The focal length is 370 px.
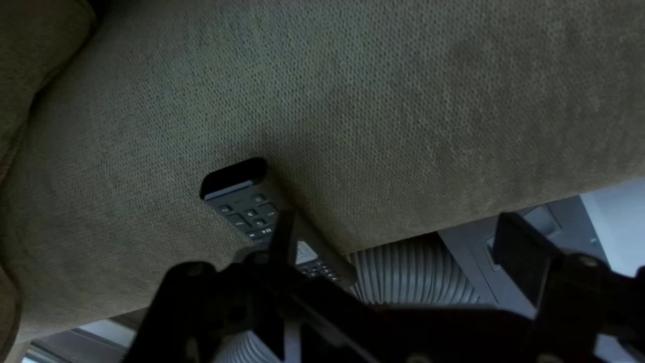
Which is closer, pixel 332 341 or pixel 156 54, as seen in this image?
pixel 332 341

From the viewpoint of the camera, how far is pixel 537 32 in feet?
0.781

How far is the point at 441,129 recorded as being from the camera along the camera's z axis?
0.863 feet

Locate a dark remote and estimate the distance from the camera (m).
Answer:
(242, 214), 0.253 m

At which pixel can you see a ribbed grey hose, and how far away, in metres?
[413,272], 0.571 metres

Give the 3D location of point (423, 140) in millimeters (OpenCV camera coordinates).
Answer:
(71, -31, 267)

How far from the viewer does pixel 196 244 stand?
1.034 ft

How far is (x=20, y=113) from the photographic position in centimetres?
31.9

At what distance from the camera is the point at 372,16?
252mm

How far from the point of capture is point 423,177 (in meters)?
0.285

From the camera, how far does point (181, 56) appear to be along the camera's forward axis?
28.2 cm

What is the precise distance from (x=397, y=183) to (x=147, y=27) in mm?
245

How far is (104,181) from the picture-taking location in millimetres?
294

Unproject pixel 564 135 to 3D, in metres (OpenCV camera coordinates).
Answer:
(0.173, -0.034, 0.267)

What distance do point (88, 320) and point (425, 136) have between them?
1.322 ft

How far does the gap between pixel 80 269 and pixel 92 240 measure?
4.2 cm

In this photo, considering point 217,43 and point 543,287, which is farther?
point 217,43

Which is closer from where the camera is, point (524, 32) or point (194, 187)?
point (524, 32)

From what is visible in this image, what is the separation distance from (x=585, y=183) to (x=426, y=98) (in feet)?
0.517
